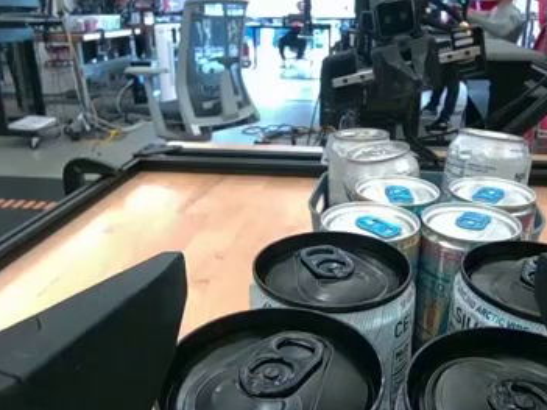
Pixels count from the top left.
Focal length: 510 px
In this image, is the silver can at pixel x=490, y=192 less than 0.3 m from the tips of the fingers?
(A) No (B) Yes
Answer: (B)
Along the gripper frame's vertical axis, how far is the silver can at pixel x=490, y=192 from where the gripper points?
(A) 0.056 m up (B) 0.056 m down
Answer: (B)
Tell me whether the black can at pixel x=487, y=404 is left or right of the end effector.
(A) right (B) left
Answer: (A)
